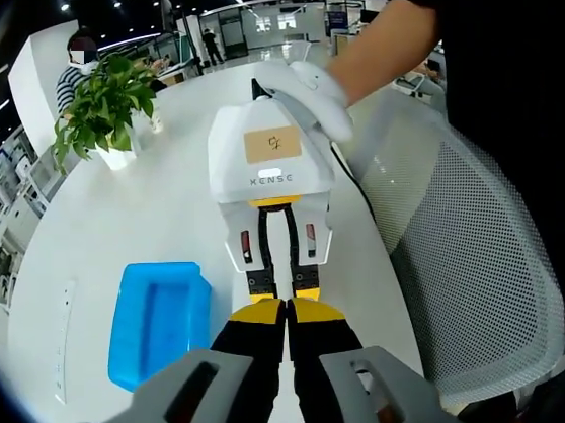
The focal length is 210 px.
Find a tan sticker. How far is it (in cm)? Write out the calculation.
Location: (272, 145)
Edges: (245, 148), (300, 140)
Size in the image = sqrt((300 - 245)^2 + (148 - 140)^2) = 56 px
Real size ≈ 2.4 cm
Depth = focal length * real size / size in the image = 210 * 2.4 / 56 = 9.0 cm
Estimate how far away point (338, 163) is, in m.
0.389
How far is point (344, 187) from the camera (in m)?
0.345
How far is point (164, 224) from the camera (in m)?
0.339
